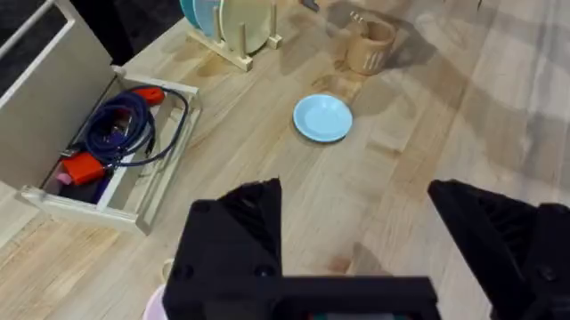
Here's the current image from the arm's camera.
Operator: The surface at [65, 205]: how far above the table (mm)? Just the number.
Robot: 42
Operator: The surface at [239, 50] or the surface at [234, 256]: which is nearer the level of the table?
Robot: surface at [239, 50]
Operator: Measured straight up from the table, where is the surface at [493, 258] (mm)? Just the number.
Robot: 251
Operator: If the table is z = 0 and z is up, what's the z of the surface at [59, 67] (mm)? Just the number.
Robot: 102
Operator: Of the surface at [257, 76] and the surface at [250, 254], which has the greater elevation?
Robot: surface at [250, 254]
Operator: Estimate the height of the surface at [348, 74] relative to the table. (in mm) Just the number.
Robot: 0
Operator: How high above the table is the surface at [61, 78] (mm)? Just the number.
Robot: 94
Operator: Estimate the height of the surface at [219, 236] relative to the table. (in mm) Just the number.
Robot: 252
